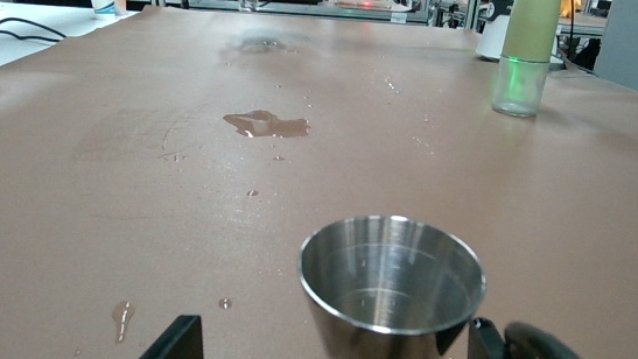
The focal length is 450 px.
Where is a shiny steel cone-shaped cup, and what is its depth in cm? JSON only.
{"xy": [392, 284], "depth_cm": 14.9}
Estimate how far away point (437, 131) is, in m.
0.59
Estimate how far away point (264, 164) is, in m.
0.45
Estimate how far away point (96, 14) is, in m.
1.33
